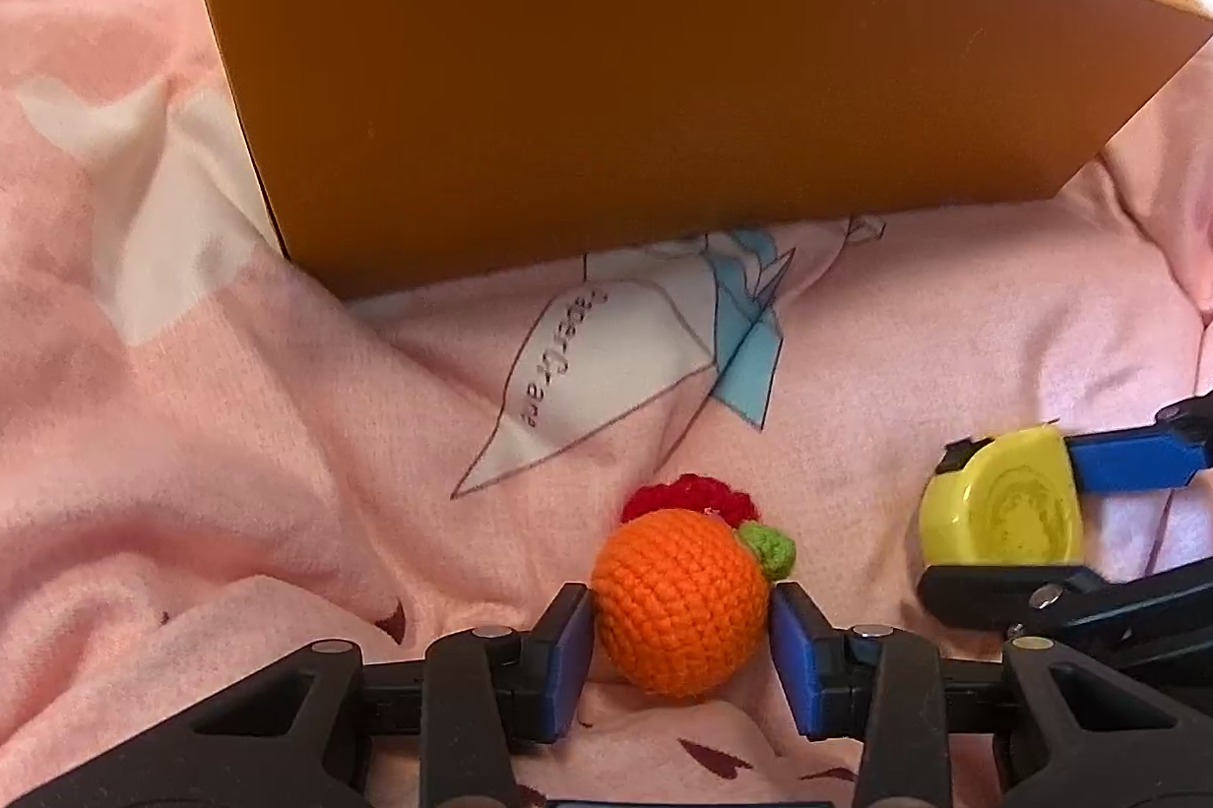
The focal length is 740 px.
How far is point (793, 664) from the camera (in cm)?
11.9
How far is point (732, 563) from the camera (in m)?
0.139
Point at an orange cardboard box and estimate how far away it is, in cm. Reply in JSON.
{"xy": [686, 93], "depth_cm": 15.0}
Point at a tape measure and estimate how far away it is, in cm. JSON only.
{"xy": [1001, 507], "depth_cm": 17.6}
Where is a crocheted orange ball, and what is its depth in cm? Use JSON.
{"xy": [676, 615], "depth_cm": 13.1}
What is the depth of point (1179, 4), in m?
0.156
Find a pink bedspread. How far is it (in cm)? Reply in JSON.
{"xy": [145, 458], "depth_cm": 11.0}
